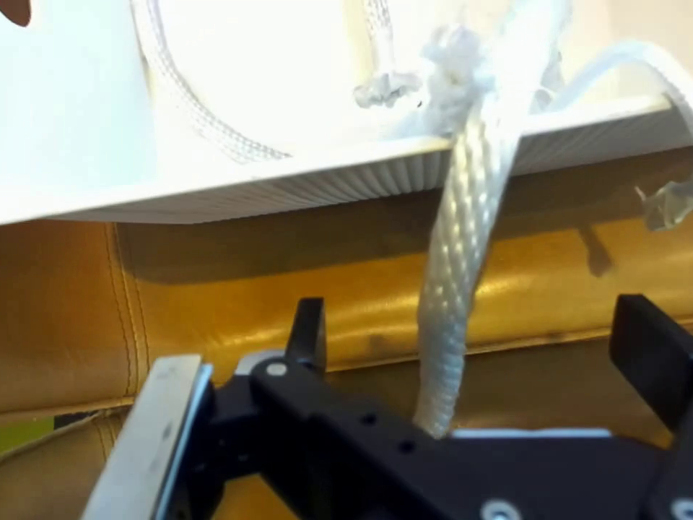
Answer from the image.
larger camera distance pixel (607, 396) or pixel (501, 500): pixel (607, 396)
pixel (227, 261) depth value: 331 millimeters
pixel (417, 259) distance to camera: 313 millimeters
pixel (180, 242) depth estimate: 332 millimeters
